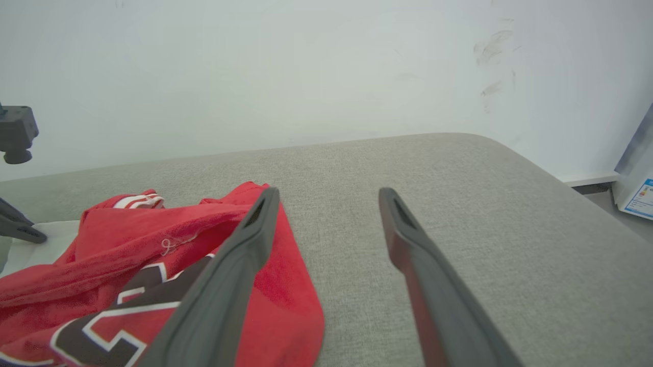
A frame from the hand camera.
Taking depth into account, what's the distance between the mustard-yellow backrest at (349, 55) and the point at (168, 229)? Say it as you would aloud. not in this picture
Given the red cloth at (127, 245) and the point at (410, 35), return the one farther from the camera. the point at (410, 35)
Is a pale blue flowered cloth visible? no
